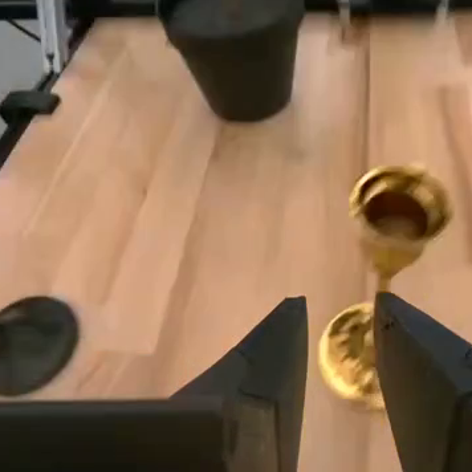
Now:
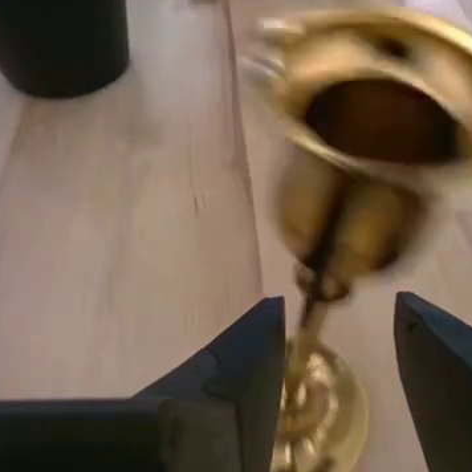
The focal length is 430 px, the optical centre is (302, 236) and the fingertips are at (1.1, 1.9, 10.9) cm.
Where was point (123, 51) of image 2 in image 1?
[288, 93]
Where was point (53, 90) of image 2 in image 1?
[239, 118]
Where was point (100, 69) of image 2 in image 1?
[271, 105]
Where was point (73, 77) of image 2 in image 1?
[252, 110]
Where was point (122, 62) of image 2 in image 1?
[286, 99]
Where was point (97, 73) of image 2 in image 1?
[269, 108]
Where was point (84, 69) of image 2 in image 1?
[262, 105]
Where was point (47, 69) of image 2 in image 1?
[239, 105]
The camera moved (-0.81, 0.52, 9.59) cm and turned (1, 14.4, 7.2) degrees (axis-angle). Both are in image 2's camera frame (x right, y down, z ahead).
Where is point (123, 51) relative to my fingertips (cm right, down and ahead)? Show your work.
Same point in image 1: (288, 93)
Lens distortion: small
With the camera's turn undone = (288, 93) rotated by (-1, -14.4, -7.2) degrees = (159, 105)
Parallax in y = 105 − 51 = 54 px
Pixels from centre = 105 − 236 = -131 px
Depth = (focal length × move down − pixels from centre × move ahead) / parallax = (430 × 0.52 − (-131) × 9.59) / 54 = (223.6 − (-1256.29)) / 54 = 1479.89 / 54 = 27.4 cm
Right of the camera ≈ -11.5 cm
Down from the camera ≈ -12.0 cm
From the fingertips = (right, down, depth) − fingertips = (-11.5, -12.0, 27.4) − (1.1, 1.9, 10.9) = (-12.6, -13.9, 16.5) cm
Would the fingertips close on that exact spot? no
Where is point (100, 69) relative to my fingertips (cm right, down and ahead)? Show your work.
Same point in image 1: (271, 105)
Lens distortion: small
With the camera's turn undone = (271, 105) rotated by (-1, -14.4, -7.2) degrees = (142, 118)
Parallax in y = 118 − 69 = 49 px
Pixels from centre = 118 − 236 = -118 px
Depth = (focal length × move down − pixels from centre × move ahead) / parallax = (430 × 0.52 − (-118) × 9.59) / 49 = (223.6 − (-1131.62)) / 49 = 1355.22 / 49 = 27.7 cm
Right of the camera ≈ -13.2 cm
Down from the camera ≈ -10.8 cm
From the fingertips = (right, down, depth) − fingertips = (-13.2, -10.8, 27.7) − (1.1, 1.9, 10.9) = (-14.3, -12.7, 16.8) cm
Would the fingertips close on that exact spot? no
